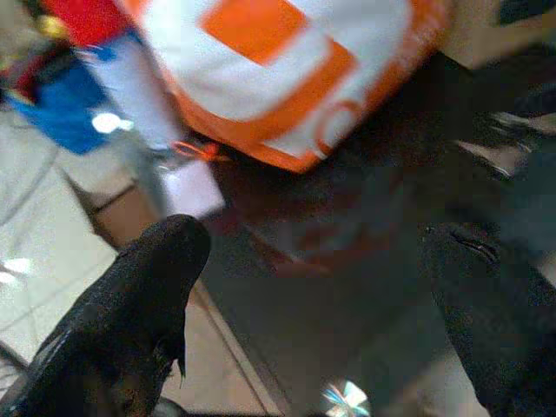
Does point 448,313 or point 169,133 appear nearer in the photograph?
point 448,313

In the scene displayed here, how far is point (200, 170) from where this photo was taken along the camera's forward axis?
39.9 cm

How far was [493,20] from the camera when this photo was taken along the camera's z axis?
1.101 feet

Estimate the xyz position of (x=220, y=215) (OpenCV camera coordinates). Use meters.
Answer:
(-0.063, 0.008, 0.367)

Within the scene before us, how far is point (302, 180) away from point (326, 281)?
0.358 ft

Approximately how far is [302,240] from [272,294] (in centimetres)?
5.8

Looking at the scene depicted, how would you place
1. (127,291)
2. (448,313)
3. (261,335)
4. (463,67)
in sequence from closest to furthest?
(127,291), (448,313), (261,335), (463,67)

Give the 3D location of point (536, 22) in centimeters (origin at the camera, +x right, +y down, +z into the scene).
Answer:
(25.9, -18.8, 35.8)

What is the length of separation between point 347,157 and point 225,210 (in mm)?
138

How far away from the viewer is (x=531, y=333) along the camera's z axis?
0.206ft

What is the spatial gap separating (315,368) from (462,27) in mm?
366

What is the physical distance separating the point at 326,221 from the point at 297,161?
0.063 metres

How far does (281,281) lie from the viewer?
1.051 feet

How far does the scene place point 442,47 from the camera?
40.2 cm

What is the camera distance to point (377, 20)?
0.273 metres

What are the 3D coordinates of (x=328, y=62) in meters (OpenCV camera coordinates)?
(0.037, -0.112, 0.274)

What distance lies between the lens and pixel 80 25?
0.286 meters

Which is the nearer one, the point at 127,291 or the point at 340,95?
the point at 127,291

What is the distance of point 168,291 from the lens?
0.077m

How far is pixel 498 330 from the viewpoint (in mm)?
70

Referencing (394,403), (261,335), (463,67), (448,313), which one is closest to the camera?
(448,313)

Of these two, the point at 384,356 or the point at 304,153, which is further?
the point at 304,153
